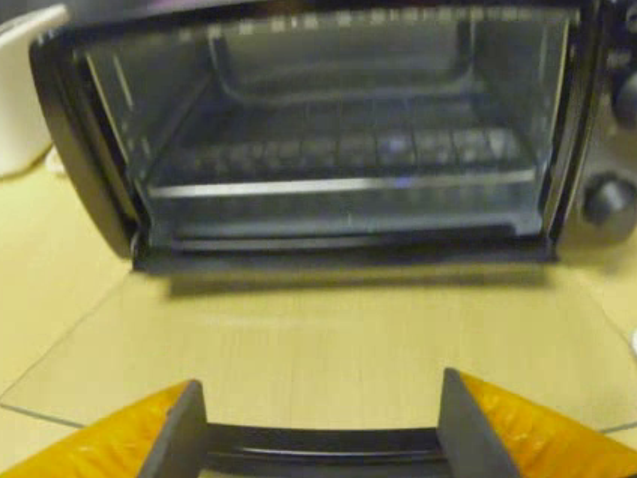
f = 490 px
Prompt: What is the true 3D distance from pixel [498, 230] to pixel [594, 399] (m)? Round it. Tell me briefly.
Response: My estimate is 0.13 meters.

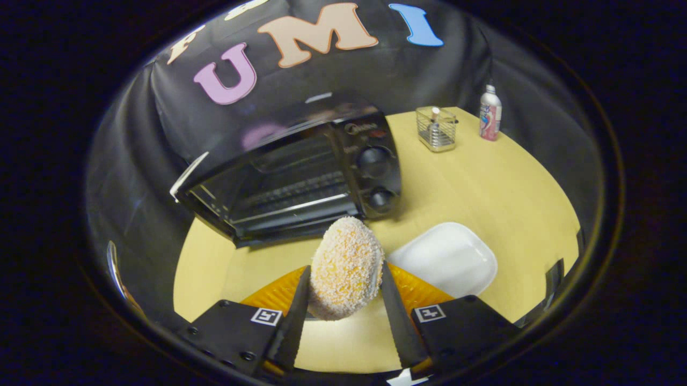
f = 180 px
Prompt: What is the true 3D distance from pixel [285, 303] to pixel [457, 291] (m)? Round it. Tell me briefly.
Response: My estimate is 0.22 meters.

